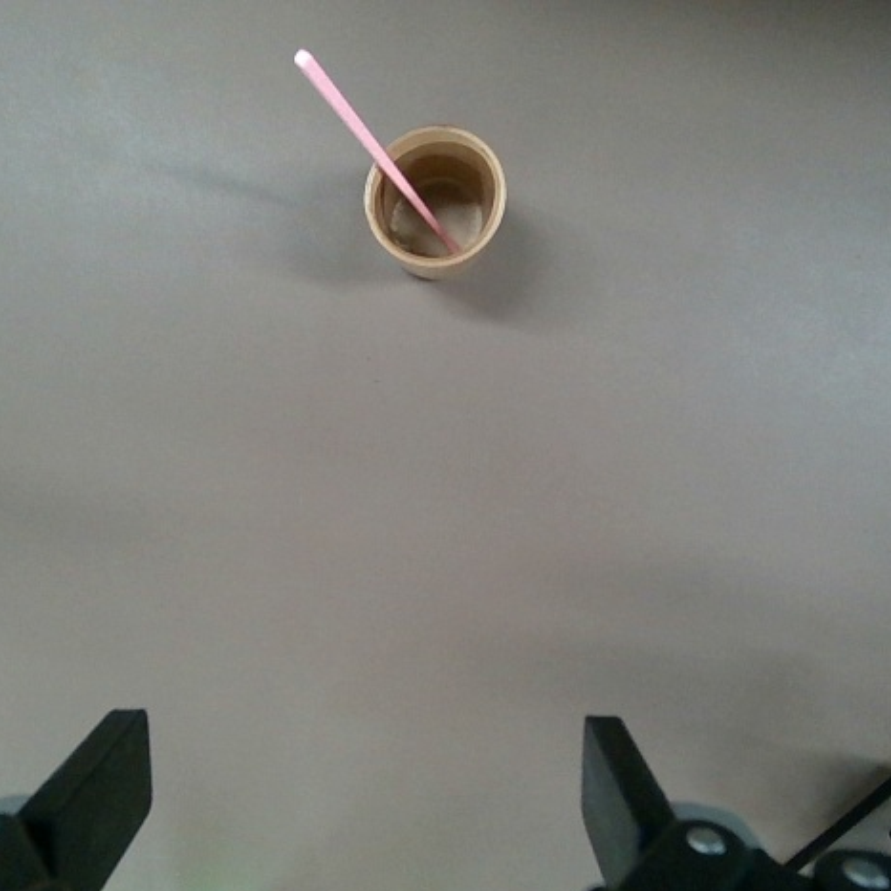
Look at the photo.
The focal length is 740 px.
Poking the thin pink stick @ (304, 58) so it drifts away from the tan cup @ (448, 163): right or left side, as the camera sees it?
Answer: Right
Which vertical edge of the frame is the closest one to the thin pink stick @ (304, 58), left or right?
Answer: Left
